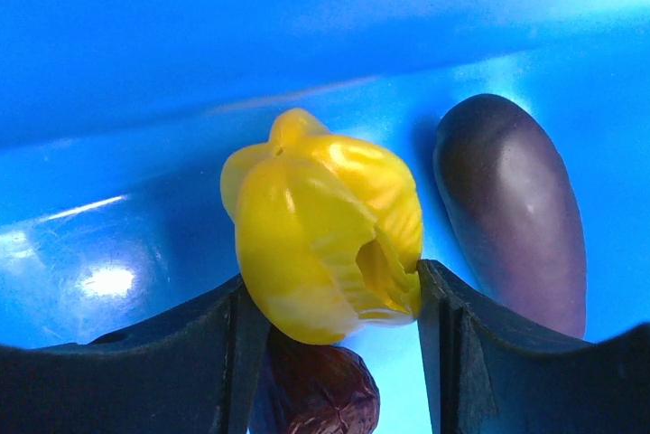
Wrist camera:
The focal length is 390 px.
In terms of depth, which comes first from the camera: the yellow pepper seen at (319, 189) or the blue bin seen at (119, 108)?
yellow pepper
